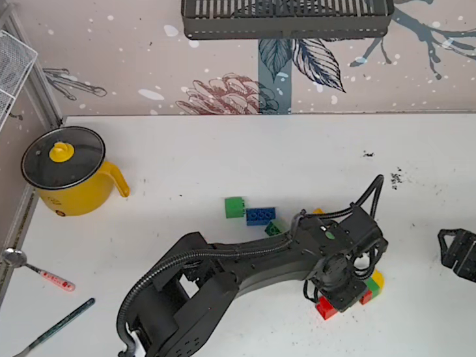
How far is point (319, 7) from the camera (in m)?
1.07
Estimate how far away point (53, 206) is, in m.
1.01
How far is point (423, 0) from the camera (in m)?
1.03
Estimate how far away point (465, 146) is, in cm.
118.5
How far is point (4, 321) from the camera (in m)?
0.90
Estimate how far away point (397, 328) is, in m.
0.88
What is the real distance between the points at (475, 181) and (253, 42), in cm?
61.3
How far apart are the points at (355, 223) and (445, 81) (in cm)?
63.2
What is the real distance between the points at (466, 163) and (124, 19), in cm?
87.6
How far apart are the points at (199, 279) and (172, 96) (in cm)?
74.0
